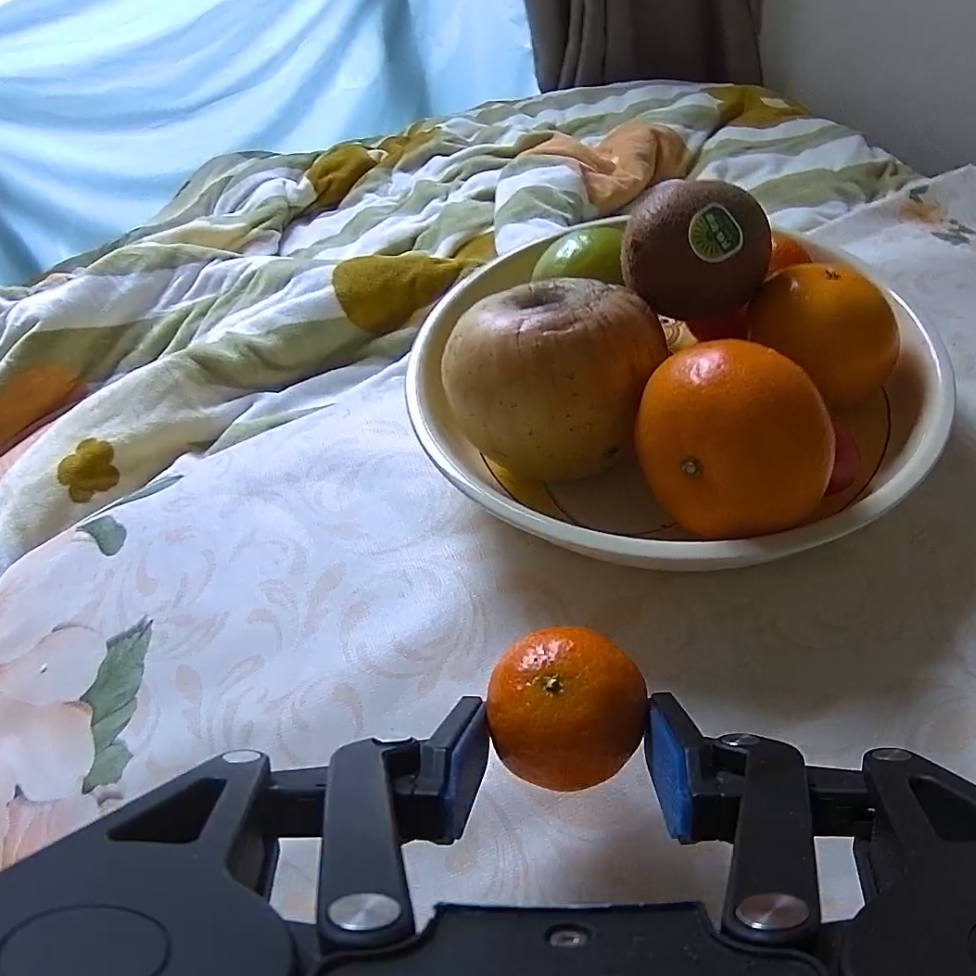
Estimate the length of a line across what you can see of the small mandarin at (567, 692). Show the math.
Physical size ~ 3.4 cm
Opposite edges: (567, 627), (567, 792)
Size in the image = 792 - 627 = 165 px
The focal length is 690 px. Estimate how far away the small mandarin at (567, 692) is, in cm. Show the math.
Depth = focal length * physical size / size in the image = 690 * 3.4 / 165 = 14.2 cm
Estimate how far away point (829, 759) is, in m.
0.172
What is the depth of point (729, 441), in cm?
17.0
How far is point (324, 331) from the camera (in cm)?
59.9
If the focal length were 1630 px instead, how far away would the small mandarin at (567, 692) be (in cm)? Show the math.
Depth = focal length * physical size / size in the image = 1630 * 3.4 / 165 = 33.6 cm
